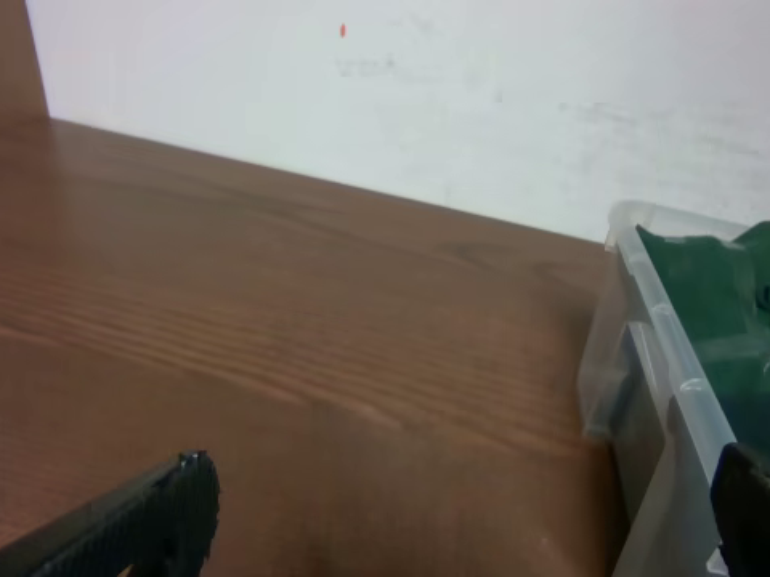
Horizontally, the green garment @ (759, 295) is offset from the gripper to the right.
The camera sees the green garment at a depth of twenty-nine centimetres.
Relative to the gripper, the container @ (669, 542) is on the right.
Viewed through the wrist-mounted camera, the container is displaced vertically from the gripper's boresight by eleven centimetres down.
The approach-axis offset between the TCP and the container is seven centimetres.
